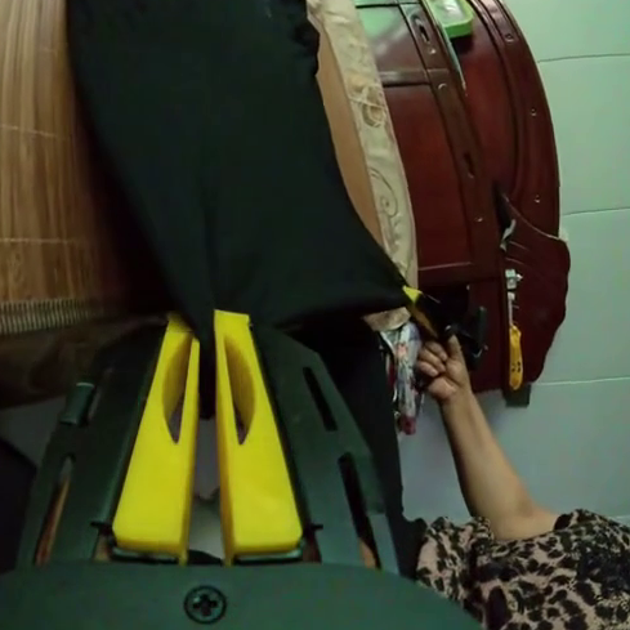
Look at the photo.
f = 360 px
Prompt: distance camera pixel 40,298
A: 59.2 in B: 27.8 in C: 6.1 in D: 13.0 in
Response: C: 6.1 in

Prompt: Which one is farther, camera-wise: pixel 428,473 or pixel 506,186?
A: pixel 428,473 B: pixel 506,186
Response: A: pixel 428,473

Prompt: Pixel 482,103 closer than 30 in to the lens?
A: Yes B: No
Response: B: No

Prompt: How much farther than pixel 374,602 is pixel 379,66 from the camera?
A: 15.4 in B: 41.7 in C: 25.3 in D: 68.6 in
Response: B: 41.7 in

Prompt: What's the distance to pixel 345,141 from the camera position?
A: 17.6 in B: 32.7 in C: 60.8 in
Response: B: 32.7 in

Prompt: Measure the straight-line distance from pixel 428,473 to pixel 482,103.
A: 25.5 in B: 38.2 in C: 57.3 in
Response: C: 57.3 in

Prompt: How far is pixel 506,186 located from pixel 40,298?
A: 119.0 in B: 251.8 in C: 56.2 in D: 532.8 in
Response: C: 56.2 in

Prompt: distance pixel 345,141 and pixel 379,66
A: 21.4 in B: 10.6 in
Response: A: 21.4 in

